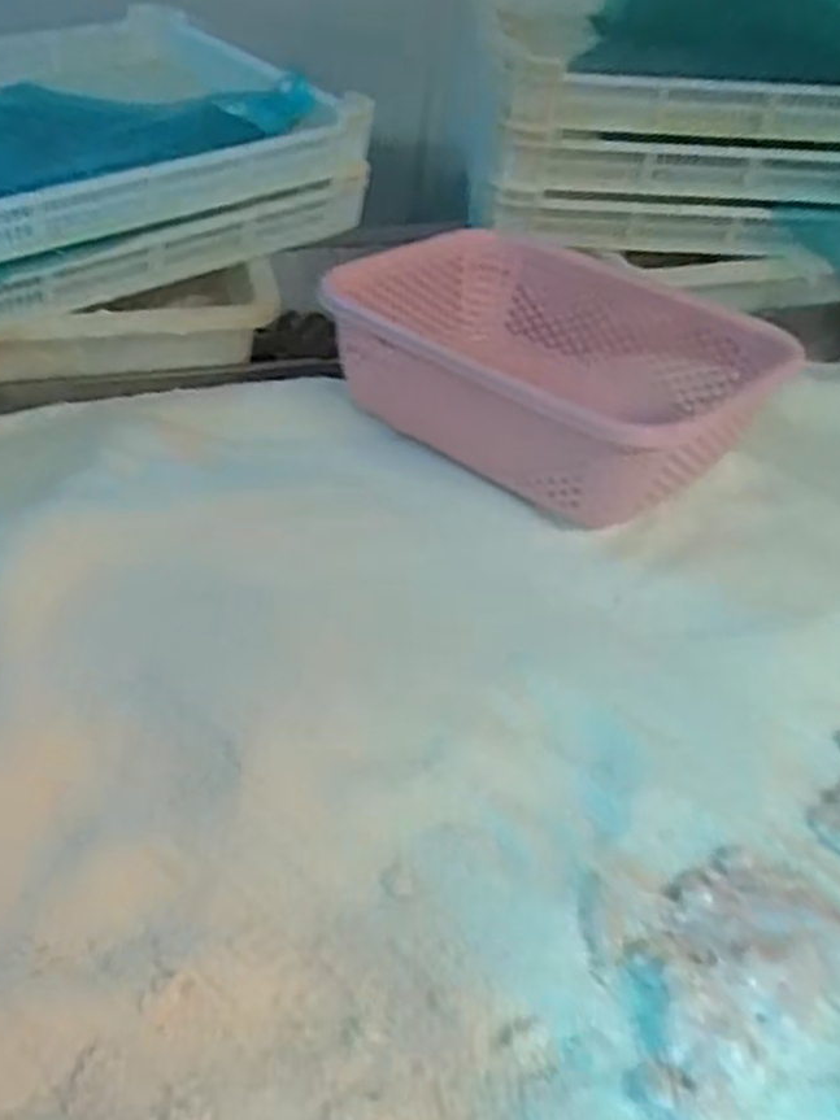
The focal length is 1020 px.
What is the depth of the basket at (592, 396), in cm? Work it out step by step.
Edges: (319, 283), (739, 436)
Physical span ≈ 30.8 cm
Apparent span = sqrt((739 - 319)^2 + (436 - 283)^2) = 447 px
Distance from the camera = focal length * physical span / apparent span = 1020 * 30.8 / 447 = 70.3 cm
